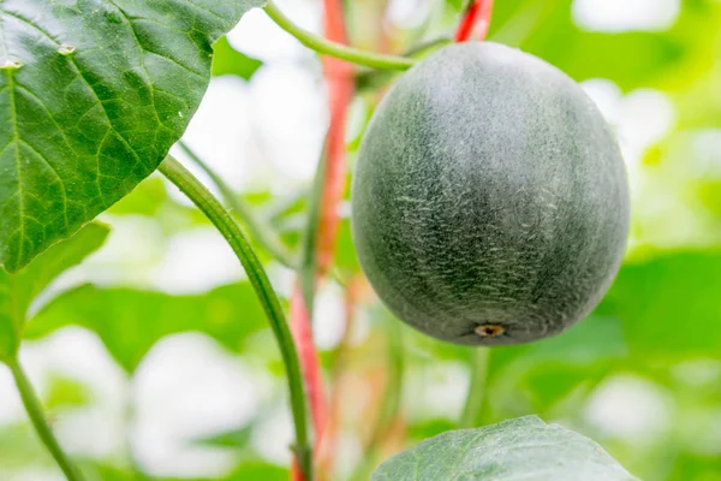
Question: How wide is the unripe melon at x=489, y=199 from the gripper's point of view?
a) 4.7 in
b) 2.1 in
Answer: a) 4.7 in

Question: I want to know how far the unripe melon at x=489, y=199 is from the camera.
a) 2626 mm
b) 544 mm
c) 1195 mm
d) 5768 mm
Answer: b) 544 mm

